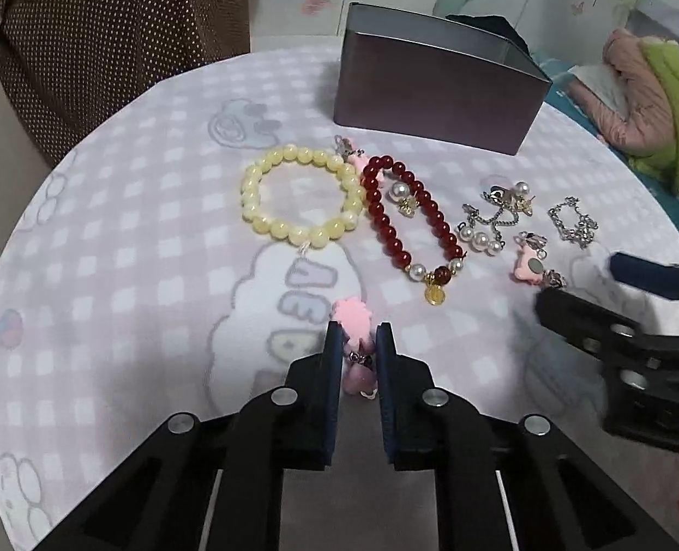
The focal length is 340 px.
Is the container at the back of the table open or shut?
It is open at the top, with no lid on it.
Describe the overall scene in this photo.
Beaded bracelets, small charms and pieces of jewellery are spread out on a table covered with a pale checked cloth. A rectangular container stands behind them, and black gripper jaws in the foreground are closed around a small pink item.
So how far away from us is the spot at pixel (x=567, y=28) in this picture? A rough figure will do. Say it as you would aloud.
One hundred centimetres.
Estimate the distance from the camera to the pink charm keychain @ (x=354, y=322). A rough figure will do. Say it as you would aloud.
Thirteen centimetres.
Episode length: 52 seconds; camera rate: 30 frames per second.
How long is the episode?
52 seconds
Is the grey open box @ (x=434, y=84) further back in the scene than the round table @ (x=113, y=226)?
Yes.
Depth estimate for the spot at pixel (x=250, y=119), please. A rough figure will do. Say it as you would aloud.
Twenty centimetres.
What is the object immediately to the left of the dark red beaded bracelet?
It is a pale yellow beaded bracelet.
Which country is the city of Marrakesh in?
Marrakesh is in Morocco.
